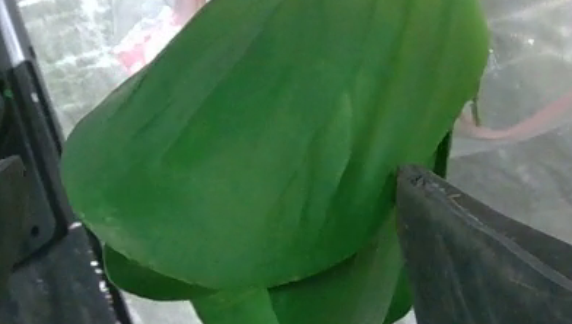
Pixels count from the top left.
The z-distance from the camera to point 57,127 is 37.6 centimeters.
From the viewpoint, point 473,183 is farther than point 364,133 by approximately 13.8 centimeters.
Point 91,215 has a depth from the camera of 12.6 centimeters.
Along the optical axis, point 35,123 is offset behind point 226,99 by 24.1 centimeters.
